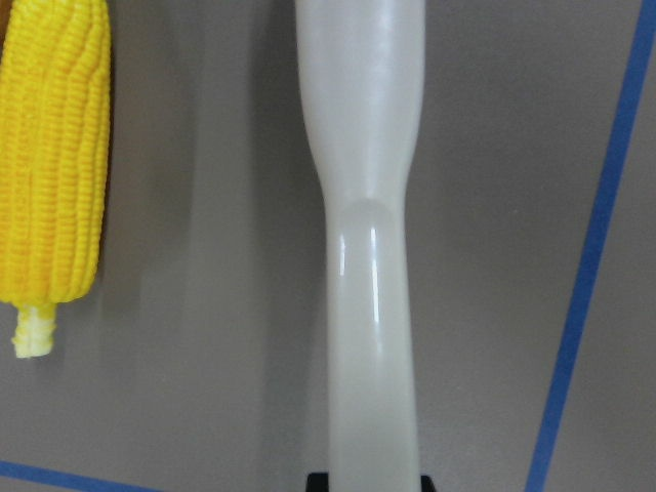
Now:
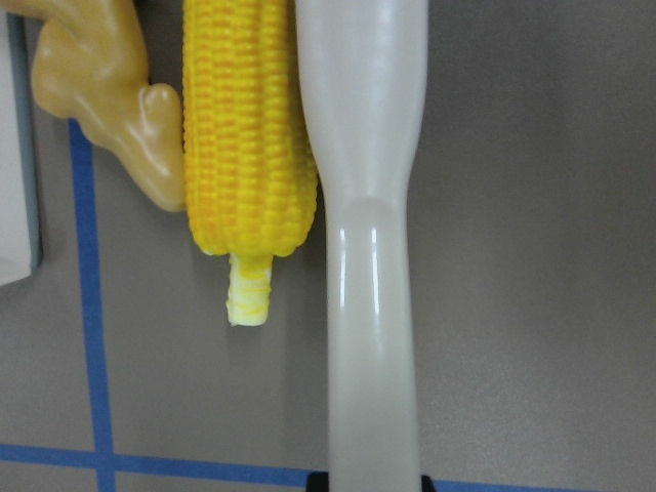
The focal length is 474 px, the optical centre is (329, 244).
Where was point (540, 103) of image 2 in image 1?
[221, 200]
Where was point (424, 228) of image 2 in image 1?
[135, 283]
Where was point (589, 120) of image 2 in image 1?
[256, 217]
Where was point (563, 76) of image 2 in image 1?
[237, 183]
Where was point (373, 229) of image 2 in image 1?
moved
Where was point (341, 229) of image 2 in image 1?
moved
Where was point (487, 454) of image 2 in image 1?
[180, 470]
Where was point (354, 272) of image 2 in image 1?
moved
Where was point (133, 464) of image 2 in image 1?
out of view
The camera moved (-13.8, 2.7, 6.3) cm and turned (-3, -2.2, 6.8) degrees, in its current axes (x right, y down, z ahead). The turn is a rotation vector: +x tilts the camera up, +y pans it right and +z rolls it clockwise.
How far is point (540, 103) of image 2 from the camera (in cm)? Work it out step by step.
Same point in image 1: (221, 200)
Lens distortion: small
Corrected for the turn = (221, 200) rotated by (3, 2.2, -6.8) degrees = (234, 187)
Shift in x = 234 - 540 = -306 px
Pixels from centre = 234 - 329 = -95 px
Depth = (focal length * move right - pixels from centre * move ahead) / shift = (474 * (-13.8) - (-95) * 6.3) / (-306) = (-6541.2 - (-598.5)) / (-306) = -5942.7 / (-306) = 19.4 cm
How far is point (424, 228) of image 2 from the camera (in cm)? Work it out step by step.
Same point in image 1: (135, 283)
Lens distortion: small
Corrected for the turn = (135, 283) rotated by (3, 2.2, -6.8) degrees = (161, 279)
Shift in x = 161 - 424 = -263 px
Pixels from centre = 161 - 329 = -168 px
Depth = (focal length * move right - pixels from centre * move ahead) / shift = (474 * (-13.8) - (-168) * 6.3) / (-263) = (-6541.2 - (-1058.4)) / (-263) = -5482.8 / (-263) = 20.8 cm
